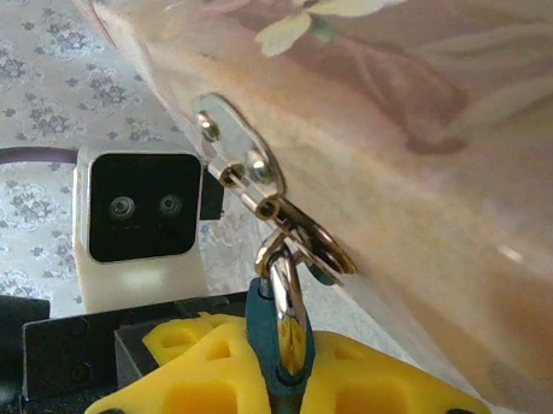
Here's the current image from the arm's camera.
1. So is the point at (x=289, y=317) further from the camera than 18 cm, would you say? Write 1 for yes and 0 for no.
0
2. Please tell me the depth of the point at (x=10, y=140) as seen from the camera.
60.4 cm
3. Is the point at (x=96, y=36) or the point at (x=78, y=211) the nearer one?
the point at (x=78, y=211)
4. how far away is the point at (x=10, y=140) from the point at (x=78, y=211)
52.3 cm
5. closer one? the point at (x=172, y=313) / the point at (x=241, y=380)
the point at (x=241, y=380)
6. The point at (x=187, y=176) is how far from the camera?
17.8 cm
